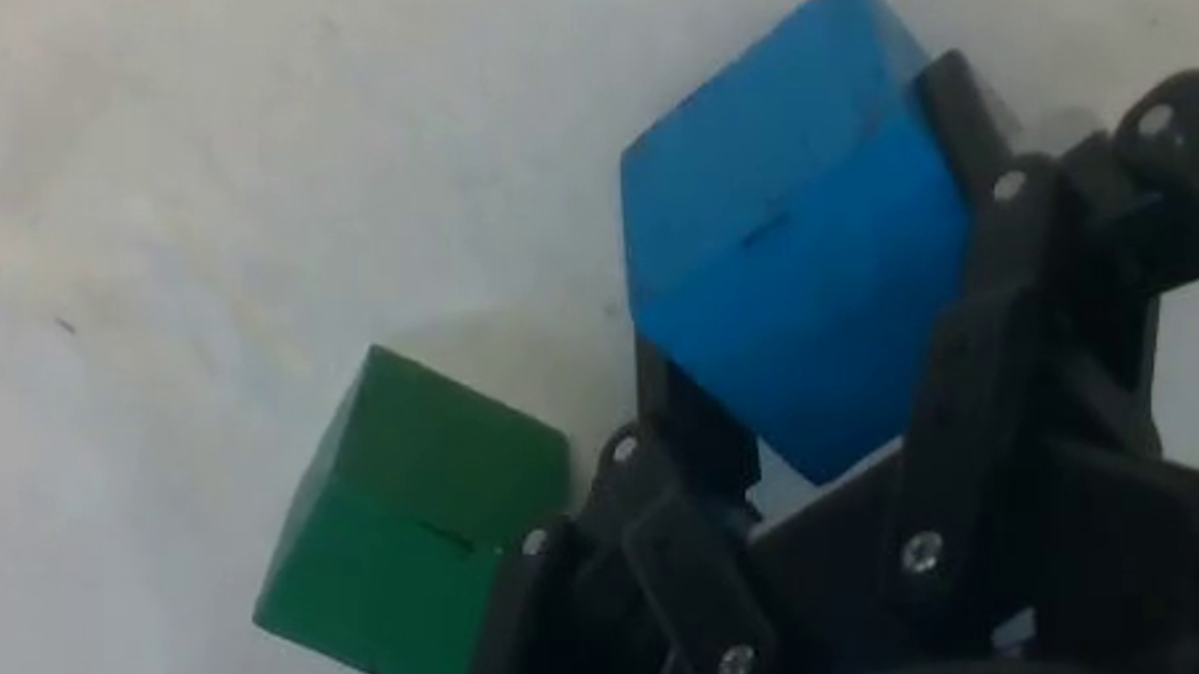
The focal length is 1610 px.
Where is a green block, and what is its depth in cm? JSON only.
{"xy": [407, 526], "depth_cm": 32.9}
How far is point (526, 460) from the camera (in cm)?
36.0
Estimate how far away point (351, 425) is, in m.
0.339
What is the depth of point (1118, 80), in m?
0.314
